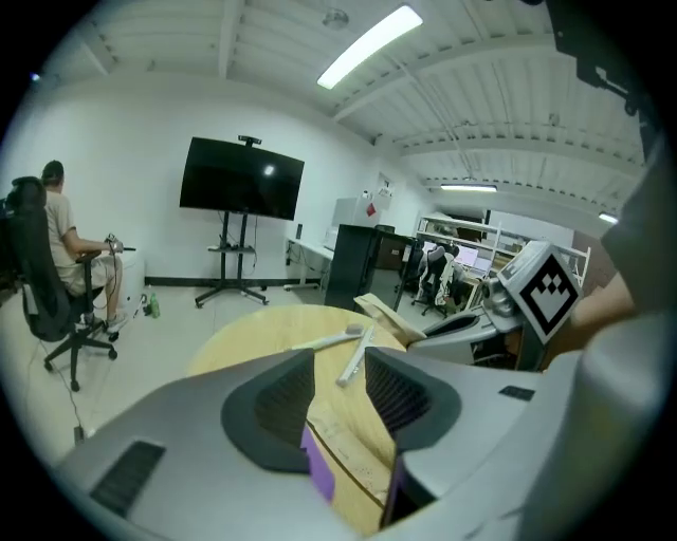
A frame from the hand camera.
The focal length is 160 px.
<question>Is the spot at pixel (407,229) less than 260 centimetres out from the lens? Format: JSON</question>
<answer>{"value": false}</answer>
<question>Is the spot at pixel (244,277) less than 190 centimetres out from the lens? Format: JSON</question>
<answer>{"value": false}</answer>
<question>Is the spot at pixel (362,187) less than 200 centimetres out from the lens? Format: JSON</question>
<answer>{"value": false}</answer>
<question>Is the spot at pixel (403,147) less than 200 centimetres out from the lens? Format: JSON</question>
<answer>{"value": false}</answer>
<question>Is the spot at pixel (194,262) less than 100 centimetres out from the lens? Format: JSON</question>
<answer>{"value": false}</answer>
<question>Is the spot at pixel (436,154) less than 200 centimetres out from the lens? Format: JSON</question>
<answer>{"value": false}</answer>
